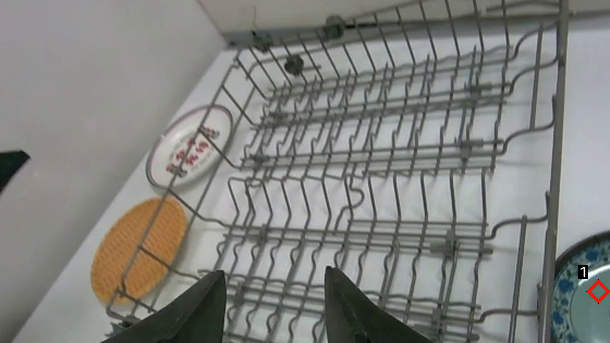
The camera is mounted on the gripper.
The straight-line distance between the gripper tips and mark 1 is 31.7 cm.
